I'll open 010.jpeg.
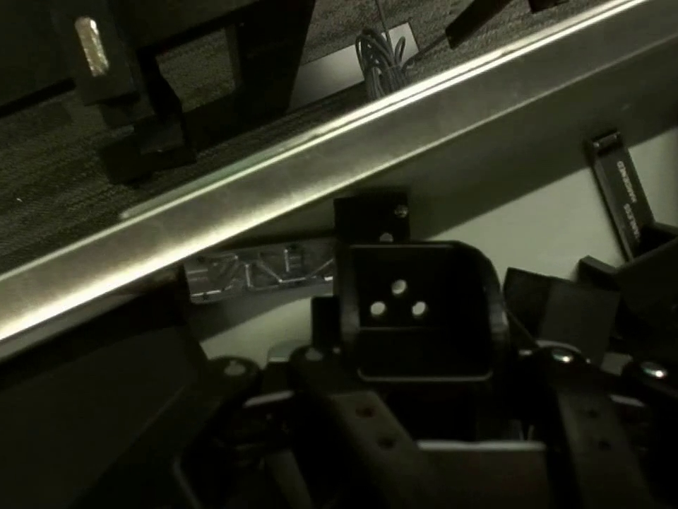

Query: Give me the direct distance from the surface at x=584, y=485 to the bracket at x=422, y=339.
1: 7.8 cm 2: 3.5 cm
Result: 1
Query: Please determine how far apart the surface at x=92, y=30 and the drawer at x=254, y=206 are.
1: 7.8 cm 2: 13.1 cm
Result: 1
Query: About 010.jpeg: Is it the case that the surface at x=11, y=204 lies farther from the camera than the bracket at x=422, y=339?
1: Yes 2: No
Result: 1
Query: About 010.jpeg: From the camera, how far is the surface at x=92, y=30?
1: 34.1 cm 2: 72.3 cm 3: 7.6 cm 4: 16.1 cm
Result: 4
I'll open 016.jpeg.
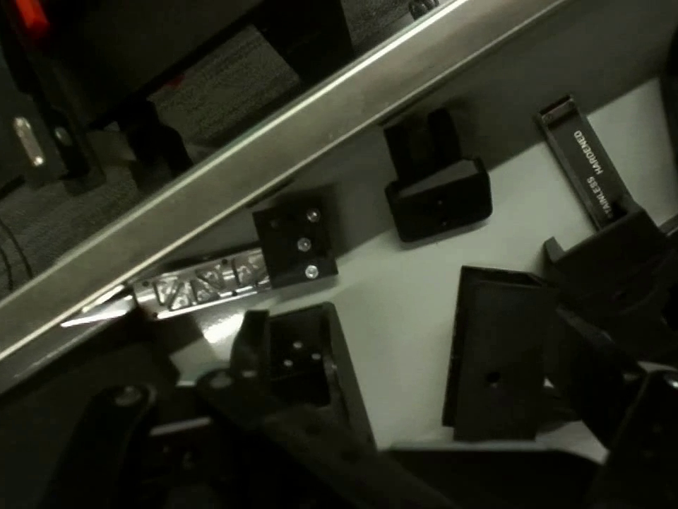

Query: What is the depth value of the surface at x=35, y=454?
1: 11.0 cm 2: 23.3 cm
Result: 2
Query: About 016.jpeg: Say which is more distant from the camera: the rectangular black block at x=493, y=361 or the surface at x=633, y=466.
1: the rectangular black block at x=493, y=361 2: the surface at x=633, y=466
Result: 1
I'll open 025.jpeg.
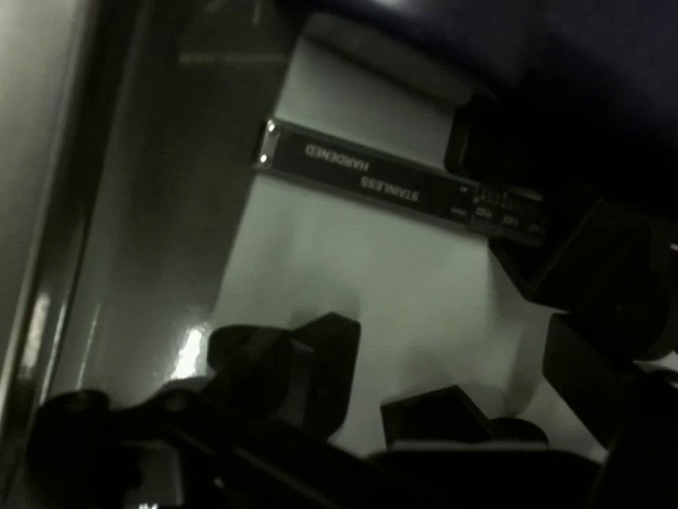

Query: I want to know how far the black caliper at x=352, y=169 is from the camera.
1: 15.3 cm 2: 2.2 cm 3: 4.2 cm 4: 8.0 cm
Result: 1
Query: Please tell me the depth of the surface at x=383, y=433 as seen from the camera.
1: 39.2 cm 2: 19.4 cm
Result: 2
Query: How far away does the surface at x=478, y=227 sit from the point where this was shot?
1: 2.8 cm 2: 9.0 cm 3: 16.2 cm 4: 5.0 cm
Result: 3
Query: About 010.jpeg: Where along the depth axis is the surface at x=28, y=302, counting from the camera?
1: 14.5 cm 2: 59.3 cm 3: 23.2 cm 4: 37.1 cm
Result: 1
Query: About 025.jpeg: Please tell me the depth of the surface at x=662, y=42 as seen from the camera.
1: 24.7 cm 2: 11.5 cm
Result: 2
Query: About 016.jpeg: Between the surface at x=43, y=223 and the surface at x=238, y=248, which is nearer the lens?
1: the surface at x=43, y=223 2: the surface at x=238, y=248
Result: 2
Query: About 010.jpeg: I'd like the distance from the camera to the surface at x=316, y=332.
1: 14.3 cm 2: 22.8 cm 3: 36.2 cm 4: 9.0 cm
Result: 1
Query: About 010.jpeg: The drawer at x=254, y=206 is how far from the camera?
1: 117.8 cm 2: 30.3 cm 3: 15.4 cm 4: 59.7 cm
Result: 3
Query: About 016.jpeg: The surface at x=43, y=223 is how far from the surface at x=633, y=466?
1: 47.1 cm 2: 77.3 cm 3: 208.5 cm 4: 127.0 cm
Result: 4
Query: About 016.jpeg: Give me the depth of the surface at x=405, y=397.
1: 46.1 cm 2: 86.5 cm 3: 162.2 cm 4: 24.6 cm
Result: 4
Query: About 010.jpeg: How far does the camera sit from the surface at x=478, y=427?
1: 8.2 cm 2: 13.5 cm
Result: 2
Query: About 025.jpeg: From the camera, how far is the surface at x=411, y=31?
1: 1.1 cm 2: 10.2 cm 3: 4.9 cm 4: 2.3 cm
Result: 2
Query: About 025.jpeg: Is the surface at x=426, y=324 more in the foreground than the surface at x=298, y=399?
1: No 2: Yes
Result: 1
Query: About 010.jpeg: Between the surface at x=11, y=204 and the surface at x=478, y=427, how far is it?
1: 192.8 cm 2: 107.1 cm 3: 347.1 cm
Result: 2
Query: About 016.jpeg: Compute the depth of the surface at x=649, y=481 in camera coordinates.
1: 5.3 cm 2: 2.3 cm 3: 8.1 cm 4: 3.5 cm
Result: 3
